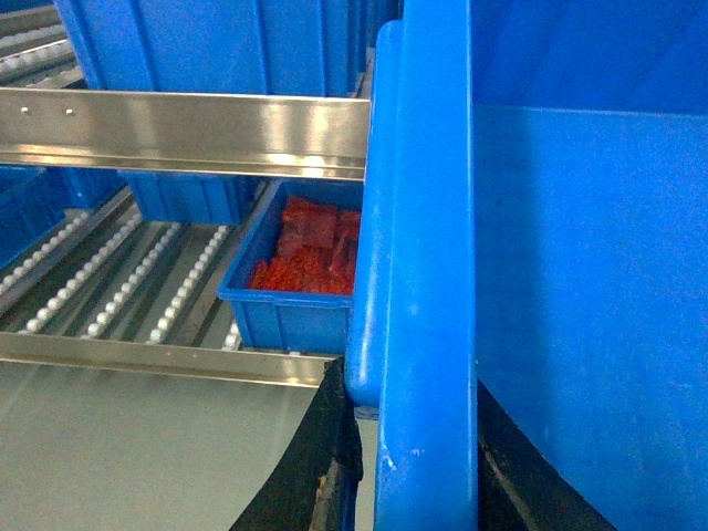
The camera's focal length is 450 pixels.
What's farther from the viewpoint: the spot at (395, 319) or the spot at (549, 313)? The spot at (549, 313)
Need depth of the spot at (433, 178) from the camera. 82 millimeters
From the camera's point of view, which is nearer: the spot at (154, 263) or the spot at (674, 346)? The spot at (674, 346)
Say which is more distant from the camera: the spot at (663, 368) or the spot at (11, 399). The spot at (11, 399)
